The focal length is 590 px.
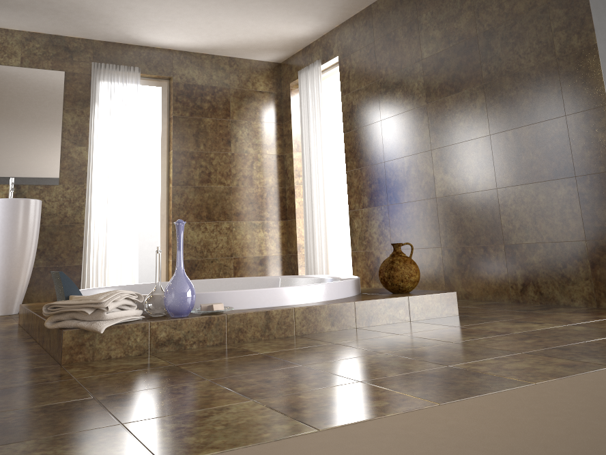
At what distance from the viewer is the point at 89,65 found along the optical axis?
5.52 m

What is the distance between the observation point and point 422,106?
448 cm

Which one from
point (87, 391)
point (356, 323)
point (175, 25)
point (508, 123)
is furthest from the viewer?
point (175, 25)

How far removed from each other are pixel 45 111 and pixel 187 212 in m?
1.64

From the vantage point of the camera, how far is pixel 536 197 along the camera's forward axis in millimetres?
3633

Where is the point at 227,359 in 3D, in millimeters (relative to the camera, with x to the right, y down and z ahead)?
(-275, 467, 2294)

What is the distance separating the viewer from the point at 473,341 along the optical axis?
2.42 metres

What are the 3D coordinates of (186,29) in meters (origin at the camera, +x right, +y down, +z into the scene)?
(-1.12, -1.87, 5.39)

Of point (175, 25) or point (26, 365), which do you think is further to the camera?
point (175, 25)

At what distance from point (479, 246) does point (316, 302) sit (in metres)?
1.51

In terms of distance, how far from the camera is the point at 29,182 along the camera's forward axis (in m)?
5.24

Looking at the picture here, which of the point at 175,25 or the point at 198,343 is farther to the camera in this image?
the point at 175,25

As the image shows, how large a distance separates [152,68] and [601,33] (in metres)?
4.19

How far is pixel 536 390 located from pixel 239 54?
5.26 metres

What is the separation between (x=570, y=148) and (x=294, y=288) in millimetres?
1796

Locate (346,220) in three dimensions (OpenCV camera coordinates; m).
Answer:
(0.46, -0.09, 6.34)

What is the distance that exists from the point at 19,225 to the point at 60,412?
3620 millimetres

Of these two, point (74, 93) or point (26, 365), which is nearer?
point (26, 365)

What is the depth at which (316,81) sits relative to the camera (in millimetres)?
5796

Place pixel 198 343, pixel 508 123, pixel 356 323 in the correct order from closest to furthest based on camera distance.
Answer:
pixel 198 343, pixel 356 323, pixel 508 123

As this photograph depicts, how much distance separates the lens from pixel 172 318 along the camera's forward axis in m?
2.60

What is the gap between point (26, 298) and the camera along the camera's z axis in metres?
5.23

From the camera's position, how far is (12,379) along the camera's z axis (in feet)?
6.93
